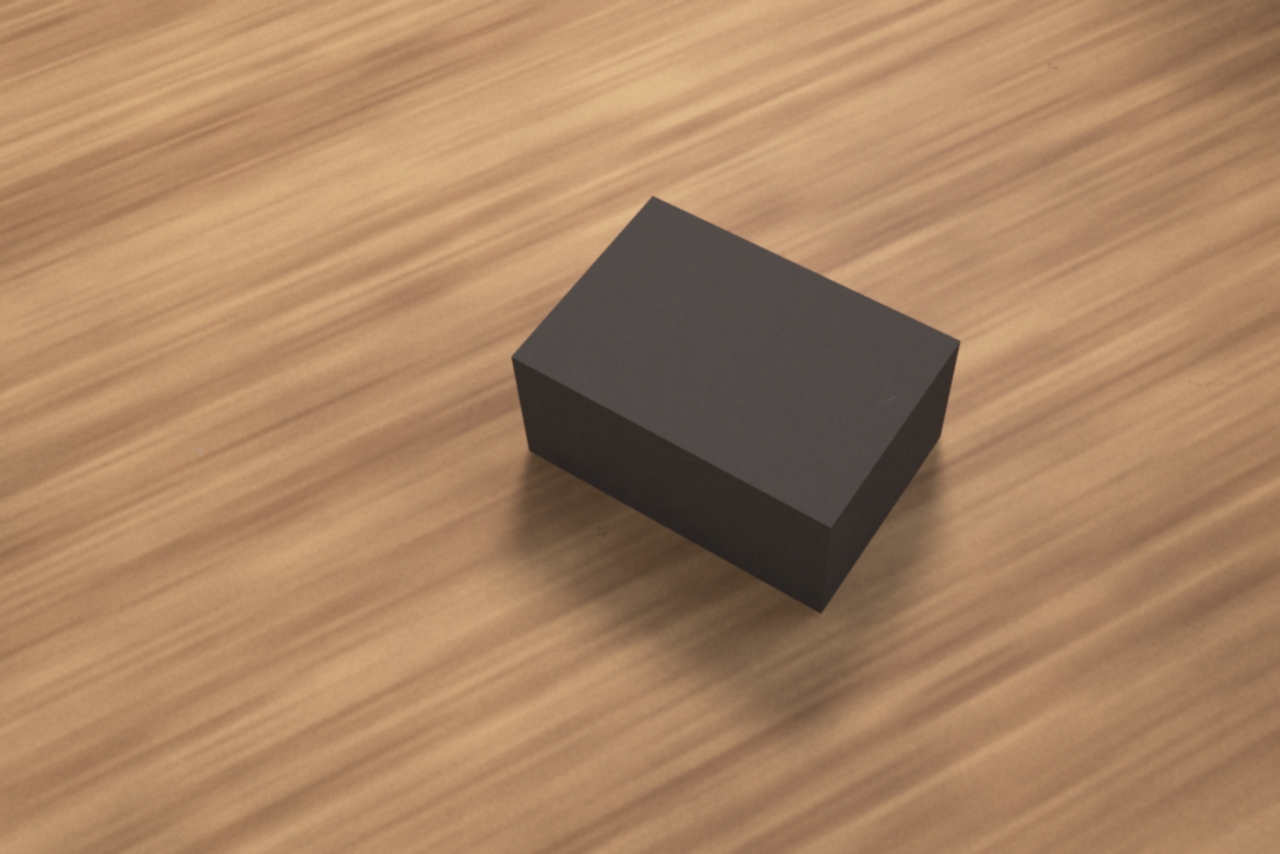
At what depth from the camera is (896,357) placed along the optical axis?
0.27m

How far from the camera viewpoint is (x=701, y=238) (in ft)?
0.92

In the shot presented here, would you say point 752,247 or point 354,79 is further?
point 354,79

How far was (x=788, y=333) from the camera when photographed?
0.881 ft

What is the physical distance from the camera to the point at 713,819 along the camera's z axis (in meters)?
0.25

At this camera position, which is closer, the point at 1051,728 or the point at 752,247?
the point at 1051,728

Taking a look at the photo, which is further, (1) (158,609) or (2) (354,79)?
(2) (354,79)

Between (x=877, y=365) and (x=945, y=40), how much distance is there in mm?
120

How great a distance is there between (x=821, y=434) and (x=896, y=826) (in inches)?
2.54

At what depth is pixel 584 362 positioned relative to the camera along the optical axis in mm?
267

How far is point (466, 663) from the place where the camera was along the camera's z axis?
0.882ft

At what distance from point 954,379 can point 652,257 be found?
0.213ft

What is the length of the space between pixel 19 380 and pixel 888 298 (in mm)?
174

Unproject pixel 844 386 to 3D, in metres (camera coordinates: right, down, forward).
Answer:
(0.035, -0.007, 0.262)

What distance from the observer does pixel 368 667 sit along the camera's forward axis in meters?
0.27

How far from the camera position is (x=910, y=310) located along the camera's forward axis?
308mm

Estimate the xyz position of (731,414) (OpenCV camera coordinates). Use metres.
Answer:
(0.015, -0.002, 0.260)
